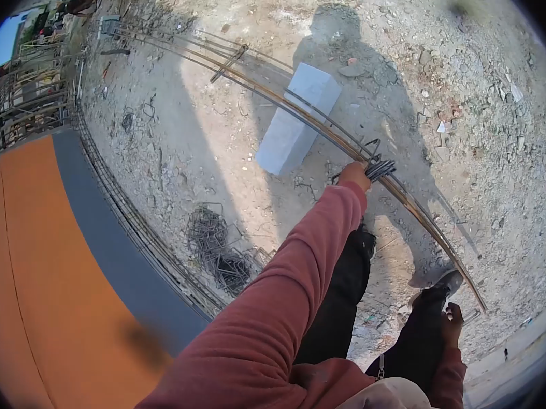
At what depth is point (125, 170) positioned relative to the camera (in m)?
1.484

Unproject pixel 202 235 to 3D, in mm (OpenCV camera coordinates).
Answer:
(-416, 183, 1184)

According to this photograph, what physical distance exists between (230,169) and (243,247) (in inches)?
16.68

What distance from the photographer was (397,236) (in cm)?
73.6

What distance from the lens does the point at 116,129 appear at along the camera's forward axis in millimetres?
1424

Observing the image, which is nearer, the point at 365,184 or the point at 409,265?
the point at 365,184

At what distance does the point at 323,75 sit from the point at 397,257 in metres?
0.742

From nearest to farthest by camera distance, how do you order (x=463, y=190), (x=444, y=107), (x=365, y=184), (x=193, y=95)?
(x=365, y=184) < (x=444, y=107) < (x=463, y=190) < (x=193, y=95)

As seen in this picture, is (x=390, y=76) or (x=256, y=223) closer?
(x=390, y=76)

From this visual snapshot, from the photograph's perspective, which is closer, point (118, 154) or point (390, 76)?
point (390, 76)

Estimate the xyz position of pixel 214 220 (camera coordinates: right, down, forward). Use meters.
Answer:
(-0.323, 0.088, 1.127)

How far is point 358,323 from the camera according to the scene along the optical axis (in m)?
0.946

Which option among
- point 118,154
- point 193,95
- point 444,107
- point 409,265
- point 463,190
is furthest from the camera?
point 118,154

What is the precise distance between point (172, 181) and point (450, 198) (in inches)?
57.60

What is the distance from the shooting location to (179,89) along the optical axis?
0.960 metres

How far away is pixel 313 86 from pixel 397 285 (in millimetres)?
884

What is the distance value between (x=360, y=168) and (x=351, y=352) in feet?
4.088

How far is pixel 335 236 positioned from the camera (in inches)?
11.80

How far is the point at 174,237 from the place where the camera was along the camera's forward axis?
1.351 meters

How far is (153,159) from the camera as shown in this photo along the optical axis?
126.1cm

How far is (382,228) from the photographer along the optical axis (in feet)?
2.464

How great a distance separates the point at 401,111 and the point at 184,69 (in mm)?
1070

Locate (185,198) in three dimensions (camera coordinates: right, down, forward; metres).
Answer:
(-0.536, -0.038, 1.203)
